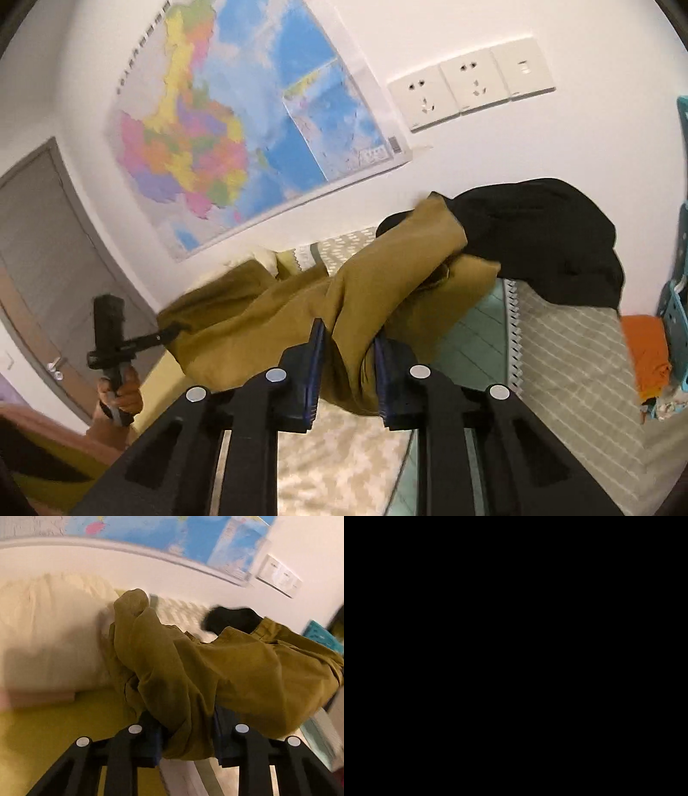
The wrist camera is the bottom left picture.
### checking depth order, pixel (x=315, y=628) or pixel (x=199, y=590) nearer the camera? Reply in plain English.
It's pixel (x=199, y=590).

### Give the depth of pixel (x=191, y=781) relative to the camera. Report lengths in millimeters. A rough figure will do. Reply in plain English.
185 mm.

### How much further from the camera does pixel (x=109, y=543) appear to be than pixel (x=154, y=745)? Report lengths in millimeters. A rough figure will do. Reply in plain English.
Around 211 mm deeper.

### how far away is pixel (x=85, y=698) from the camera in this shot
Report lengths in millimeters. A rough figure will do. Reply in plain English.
Looks like 222 mm.

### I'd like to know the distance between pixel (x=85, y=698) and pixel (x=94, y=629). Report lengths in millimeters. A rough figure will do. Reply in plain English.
98 mm

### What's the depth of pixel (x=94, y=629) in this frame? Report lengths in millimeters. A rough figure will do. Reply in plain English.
Roughly 217 mm from the viewpoint.

